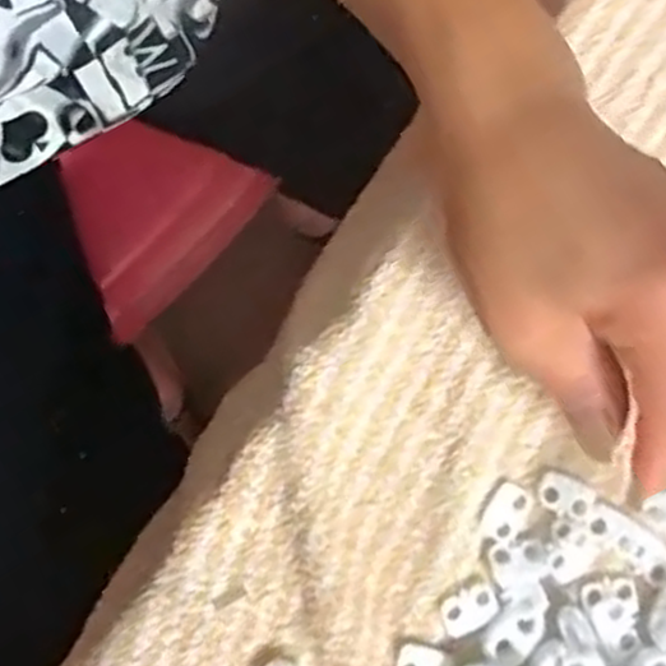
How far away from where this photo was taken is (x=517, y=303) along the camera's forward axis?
25.1 cm

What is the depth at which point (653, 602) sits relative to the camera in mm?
322

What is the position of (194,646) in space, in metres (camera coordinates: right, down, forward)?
(-0.044, 0.098, 0.316)

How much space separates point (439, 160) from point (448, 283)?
6.3 cm

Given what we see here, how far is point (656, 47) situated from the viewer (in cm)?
32.7

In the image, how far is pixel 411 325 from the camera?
0.321m

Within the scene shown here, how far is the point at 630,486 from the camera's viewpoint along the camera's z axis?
1.064 feet

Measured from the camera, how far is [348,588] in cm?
31.3

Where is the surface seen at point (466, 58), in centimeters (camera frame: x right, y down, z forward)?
(3.7, -7.7, 25.0)

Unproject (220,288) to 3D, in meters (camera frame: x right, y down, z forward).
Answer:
(-0.143, -0.059, 1.185)

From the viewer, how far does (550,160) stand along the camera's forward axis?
240 mm

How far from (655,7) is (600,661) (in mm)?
221

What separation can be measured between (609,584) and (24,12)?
25.9 centimetres

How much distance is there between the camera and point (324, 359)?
0.318m

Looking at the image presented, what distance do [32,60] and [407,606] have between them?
8.31 inches

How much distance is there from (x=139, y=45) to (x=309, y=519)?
192mm

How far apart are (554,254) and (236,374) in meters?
0.951

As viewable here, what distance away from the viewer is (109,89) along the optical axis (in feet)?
1.164
